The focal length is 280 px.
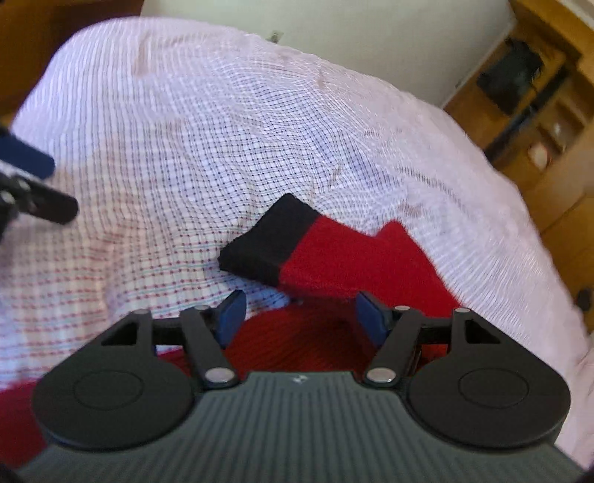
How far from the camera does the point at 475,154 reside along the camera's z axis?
41.77 inches

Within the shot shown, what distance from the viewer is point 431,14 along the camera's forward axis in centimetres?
173.2

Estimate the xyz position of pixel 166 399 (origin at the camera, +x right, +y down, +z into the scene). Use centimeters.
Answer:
(-2.9, 3.5, 4.6)

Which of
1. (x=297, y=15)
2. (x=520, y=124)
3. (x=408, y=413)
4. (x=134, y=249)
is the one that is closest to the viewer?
(x=408, y=413)

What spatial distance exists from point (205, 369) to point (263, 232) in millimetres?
154

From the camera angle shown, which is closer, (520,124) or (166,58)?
(166,58)

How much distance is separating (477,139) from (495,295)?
305.9 centimetres

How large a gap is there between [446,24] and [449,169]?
2523mm

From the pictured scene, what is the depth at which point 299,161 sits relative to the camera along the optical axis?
1.080ft

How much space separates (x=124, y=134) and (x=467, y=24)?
3.382m

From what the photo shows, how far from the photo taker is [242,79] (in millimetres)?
382

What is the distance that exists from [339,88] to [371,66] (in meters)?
2.015

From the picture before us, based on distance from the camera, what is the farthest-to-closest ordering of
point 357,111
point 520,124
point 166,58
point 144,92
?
point 520,124 → point 357,111 → point 166,58 → point 144,92

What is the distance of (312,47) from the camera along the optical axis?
1.741 m

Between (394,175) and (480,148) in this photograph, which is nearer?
(394,175)

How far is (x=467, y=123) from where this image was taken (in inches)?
109.02

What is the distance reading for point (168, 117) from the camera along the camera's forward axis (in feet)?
0.864

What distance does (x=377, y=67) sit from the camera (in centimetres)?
216.0

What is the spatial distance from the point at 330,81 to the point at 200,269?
1.902ft

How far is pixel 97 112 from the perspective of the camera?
212 millimetres

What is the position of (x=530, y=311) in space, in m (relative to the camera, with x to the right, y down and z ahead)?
(0.547, 0.183, 0.474)

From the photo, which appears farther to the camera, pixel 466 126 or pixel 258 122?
pixel 466 126

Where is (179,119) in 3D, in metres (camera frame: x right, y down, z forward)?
(-0.137, -0.129, 0.270)
